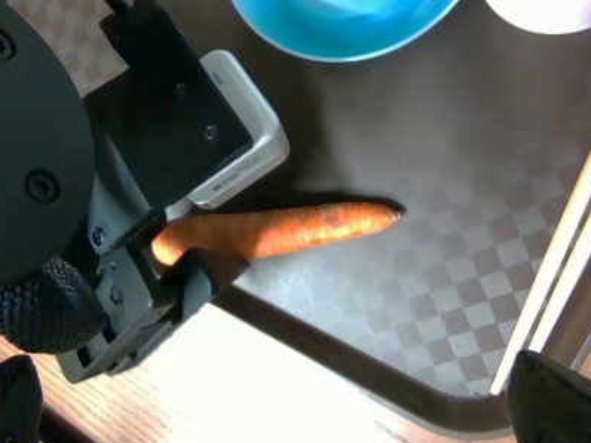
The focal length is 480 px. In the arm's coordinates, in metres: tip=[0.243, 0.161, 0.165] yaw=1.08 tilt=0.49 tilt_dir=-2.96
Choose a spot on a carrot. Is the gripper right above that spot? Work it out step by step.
Carrot: at (265, 234)
Where the gripper would land: (366, 268)
Gap right in the picture ≈ -0.050 m
Gap up in the picture ≈ 0.019 m
Picture right, in the arm's axes = (cos(yaw), sin(yaw)) = (cos(1.08), sin(1.08)) = (0.471, 0.882)
Picture up, in the arm's axes = (-sin(yaw), cos(yaw)) = (-0.882, 0.471)
Move = gap right × picture right + gap up × picture up = -0.050 × (0.471, 0.882) + 0.019 × (-0.882, 0.471) = (-0.040, -0.035) m
Target = tip + move = (0.243, 0.161) + (-0.040, -0.035) = (0.203, 0.126) m
Length of the move = √((-0.040)² + (-0.035)²) = 0.053 m
Lined up (within 0.02 m)? 0.053 ≥ 0.02, so no
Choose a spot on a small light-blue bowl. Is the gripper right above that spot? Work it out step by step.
Small light-blue bowl: at (302, 34)
Where the gripper would land: (366, 268)
Gap right in the picture ≈ -0.029 m
Gap up in the picture ≈ 0.115 m
Picture right, in the arm's axes = (cos(yaw), sin(yaw)) = (cos(1.08), sin(1.08)) = (0.471, 0.882)
Picture up, in the arm's axes = (-sin(yaw), cos(yaw)) = (-0.882, 0.471)
Move = gap right × picture right + gap up × picture up = -0.029 × (0.471, 0.882) + 0.115 × (-0.882, 0.471) = (-0.115, 0.029) m
Target = tip + move = (0.243, 0.161) + (-0.115, 0.029) = (0.128, 0.190) m
Length of the move = √((-0.115)² + 0.029²) = 0.119 m
Lined up (within 0.02 m)? 0.119 ≥ 0.02, so no
